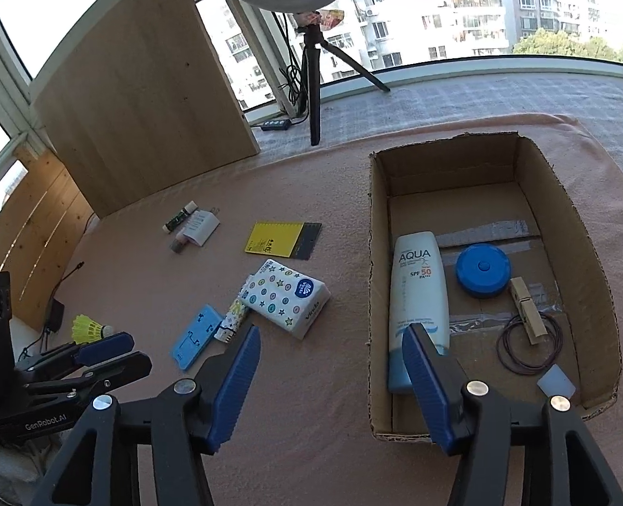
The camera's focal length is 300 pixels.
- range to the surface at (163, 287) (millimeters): 395
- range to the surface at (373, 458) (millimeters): 185
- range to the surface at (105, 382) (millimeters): 151
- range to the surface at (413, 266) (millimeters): 234
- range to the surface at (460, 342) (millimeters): 207
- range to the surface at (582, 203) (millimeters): 221
